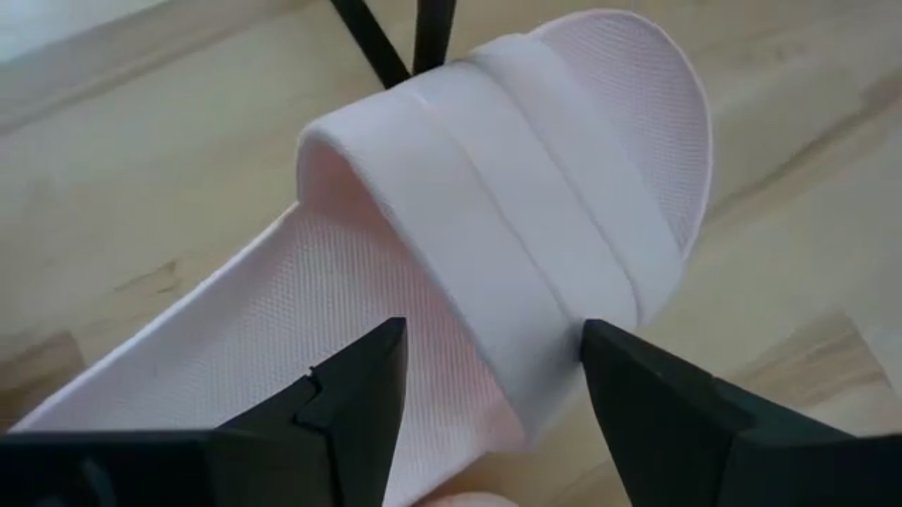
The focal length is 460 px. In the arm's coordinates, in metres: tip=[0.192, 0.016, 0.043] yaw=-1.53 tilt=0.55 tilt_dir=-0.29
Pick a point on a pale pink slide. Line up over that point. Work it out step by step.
Pale pink slide: pixel (493, 218)
Going straight down, the gripper lands at: (497, 337)
Gap right in the image ≈ -0.002 m
Gap up in the image ≈ 0.028 m
Image right, in the arm's axes = (cos(yaw), sin(yaw)) = (cos(-1.53), sin(-1.53)) = (0.041, -0.999)
Image up, in the arm's axes = (-sin(yaw), cos(yaw)) = (0.999, 0.041)
Move = gap right · image right + gap up · image up = -0.002 · (0.041, -0.999) + 0.028 · (0.999, 0.041) = (0.028, 0.003) m
New position = tip + move = (0.192, 0.016) + (0.028, 0.003) = (0.220, 0.019) m
Distance to move = √(0.028² + 0.003²) = 0.028 m
Lined up before moving (within 0.02 m)? 0.028 ≥ 0.02, so no
